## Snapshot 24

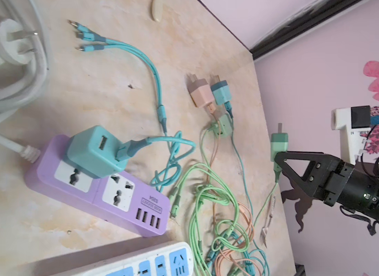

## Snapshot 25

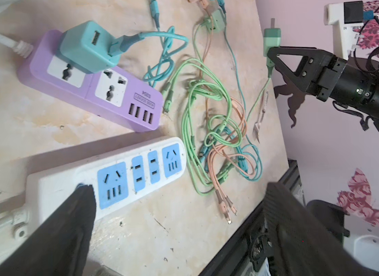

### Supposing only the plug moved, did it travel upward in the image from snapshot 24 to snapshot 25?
yes

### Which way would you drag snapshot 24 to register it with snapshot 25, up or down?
up

